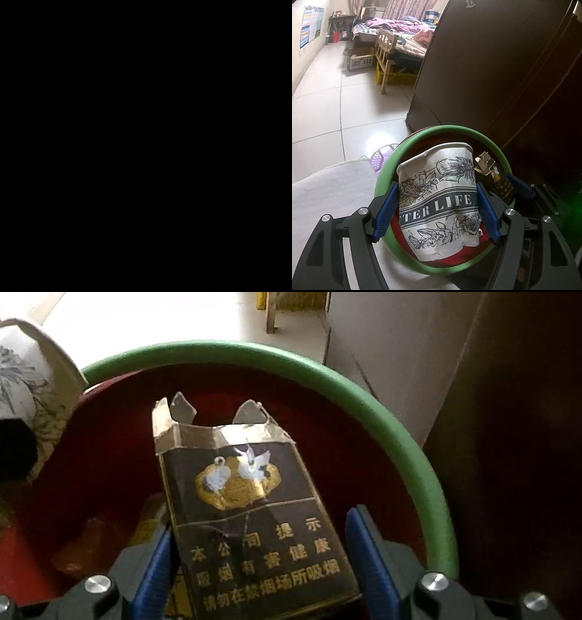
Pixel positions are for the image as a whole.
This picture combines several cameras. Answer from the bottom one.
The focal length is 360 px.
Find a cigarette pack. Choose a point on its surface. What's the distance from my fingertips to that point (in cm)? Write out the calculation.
Where the fingertips would meet: at (266, 522), depth ≈ 12.9 cm
Cigarette pack: at (251, 523), depth ≈ 11.1 cm
Forward = object depth − fingertip depth = 11.1 − 12.9 = -1.8 cm
Right of the fingertips ≈ -0.5 cm
Down from the fingertips ≈ -0.5 cm
Distance = √(forward² + right² + down²) = √((-1.8)² + (-0.5)² + (-0.5)²) = 1.9 cm
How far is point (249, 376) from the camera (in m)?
0.205
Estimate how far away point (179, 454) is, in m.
0.121
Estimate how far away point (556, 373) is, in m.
0.095
